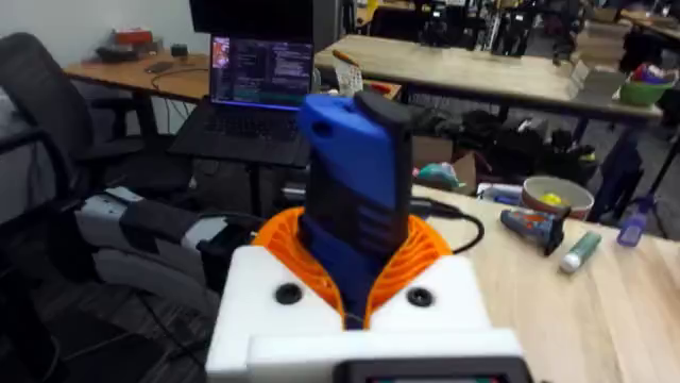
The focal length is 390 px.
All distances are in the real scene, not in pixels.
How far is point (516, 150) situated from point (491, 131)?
7.88 inches

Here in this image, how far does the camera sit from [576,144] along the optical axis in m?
2.583

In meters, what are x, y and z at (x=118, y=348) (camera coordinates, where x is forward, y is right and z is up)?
(1.429, -0.834, -0.600)

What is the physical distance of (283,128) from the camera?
42.43 inches

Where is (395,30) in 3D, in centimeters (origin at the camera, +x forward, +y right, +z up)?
(378.9, 49.5, 151.4)

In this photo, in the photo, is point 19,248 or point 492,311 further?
point 19,248

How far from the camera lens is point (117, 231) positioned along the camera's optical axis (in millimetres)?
443

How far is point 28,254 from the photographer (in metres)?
1.805

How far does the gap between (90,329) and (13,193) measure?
82.8 centimetres

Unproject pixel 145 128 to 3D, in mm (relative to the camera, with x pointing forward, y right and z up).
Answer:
(2271, -1169, 335)

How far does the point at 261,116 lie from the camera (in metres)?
1.109

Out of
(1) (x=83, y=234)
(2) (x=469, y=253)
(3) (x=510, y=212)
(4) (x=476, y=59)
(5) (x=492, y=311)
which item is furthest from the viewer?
(4) (x=476, y=59)

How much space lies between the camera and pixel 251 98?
1147 mm

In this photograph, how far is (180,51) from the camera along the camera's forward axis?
2.044m

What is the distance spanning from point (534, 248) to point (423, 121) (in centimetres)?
219.3

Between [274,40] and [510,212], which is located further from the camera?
[274,40]

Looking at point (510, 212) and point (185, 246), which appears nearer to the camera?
point (185, 246)

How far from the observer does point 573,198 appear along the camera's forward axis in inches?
36.40

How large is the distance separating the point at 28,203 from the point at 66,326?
2.448 feet

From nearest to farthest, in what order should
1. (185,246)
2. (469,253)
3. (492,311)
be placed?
(185,246)
(492,311)
(469,253)

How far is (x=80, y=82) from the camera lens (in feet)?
6.291

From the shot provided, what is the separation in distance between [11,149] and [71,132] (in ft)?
1.894

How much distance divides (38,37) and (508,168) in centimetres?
261.3
